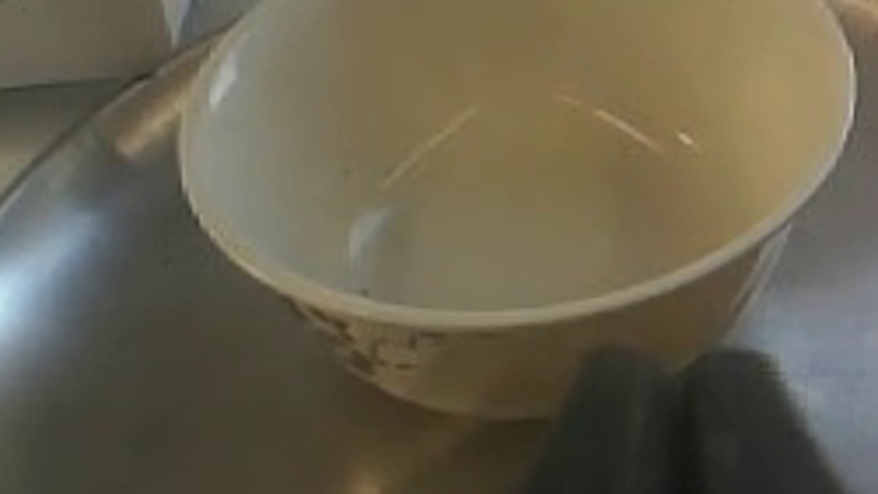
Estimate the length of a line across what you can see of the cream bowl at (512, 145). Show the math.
Physical span ≈ 12.7 cm
Edges: (239, 263), (840, 31)
Span in pixels = √((840 − 239)² + (263 − 31)²) = 644 px
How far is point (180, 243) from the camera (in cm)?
39.2
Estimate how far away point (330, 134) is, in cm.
38.4
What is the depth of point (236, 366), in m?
0.359
